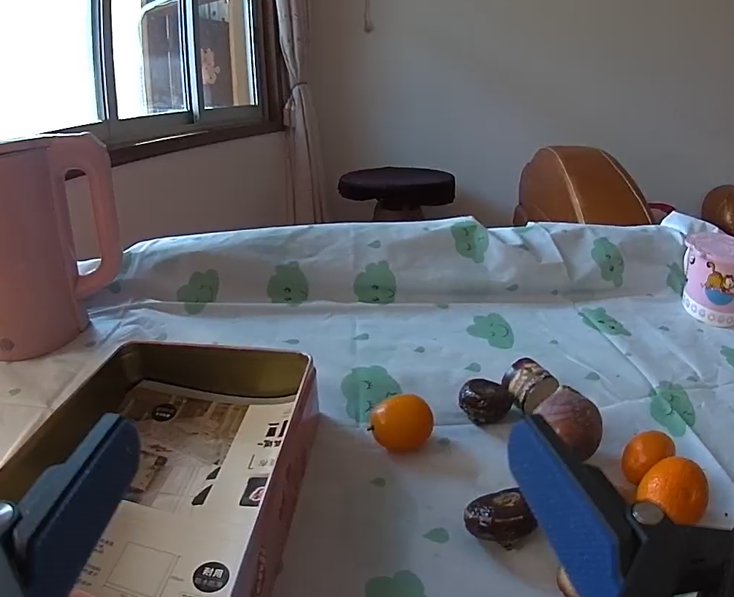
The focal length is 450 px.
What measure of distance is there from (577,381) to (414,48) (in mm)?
2473

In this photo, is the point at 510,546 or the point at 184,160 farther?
the point at 184,160

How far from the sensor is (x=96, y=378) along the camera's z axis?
0.262 meters

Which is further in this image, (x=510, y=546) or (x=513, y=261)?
(x=513, y=261)

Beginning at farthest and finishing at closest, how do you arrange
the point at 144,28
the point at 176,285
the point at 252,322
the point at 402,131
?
the point at 402,131 → the point at 144,28 → the point at 176,285 → the point at 252,322

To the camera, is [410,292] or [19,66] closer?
[410,292]

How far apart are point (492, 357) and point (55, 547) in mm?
351

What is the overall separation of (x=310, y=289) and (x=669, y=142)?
8.690 ft

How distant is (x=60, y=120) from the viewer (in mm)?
1087

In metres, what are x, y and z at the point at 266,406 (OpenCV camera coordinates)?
(-0.071, 0.077, 0.306)

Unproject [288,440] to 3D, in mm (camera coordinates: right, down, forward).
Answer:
(-39, 74, 221)

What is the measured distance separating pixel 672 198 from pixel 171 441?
2.892 metres

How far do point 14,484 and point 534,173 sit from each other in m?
1.983

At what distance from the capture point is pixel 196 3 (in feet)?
5.067

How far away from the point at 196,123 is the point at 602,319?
5.995 feet

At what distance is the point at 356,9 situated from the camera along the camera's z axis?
2.252 metres

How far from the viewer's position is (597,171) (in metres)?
1.349

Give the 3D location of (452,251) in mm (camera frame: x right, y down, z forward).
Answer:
(96, -52, 491)

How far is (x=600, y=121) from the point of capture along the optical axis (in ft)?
7.174

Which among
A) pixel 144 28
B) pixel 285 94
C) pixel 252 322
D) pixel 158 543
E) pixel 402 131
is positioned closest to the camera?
pixel 158 543

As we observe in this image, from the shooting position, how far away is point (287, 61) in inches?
84.10

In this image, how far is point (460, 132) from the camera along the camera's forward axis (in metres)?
2.427

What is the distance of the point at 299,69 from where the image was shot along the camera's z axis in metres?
2.166
